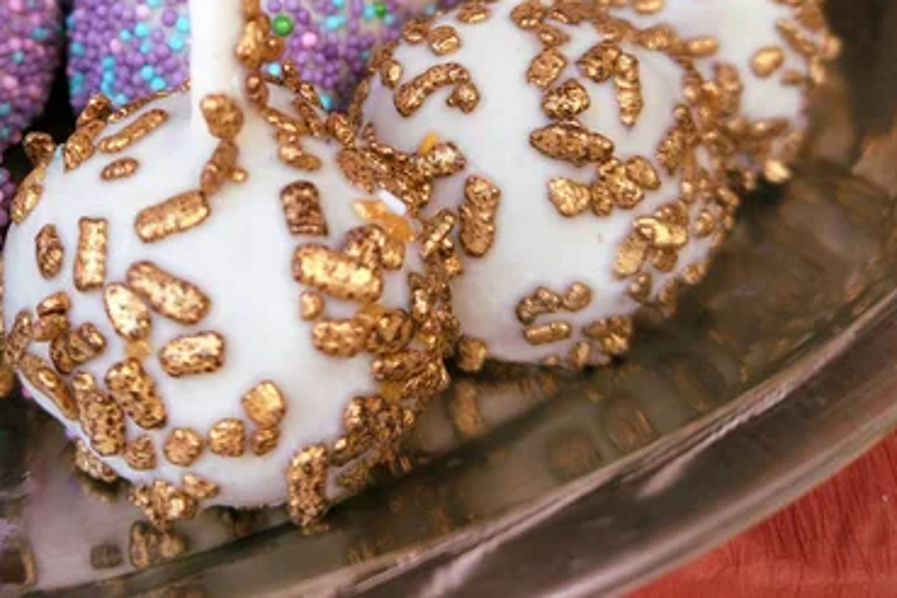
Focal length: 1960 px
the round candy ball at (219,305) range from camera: 17 centimeters.
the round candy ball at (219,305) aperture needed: 4 centimeters.
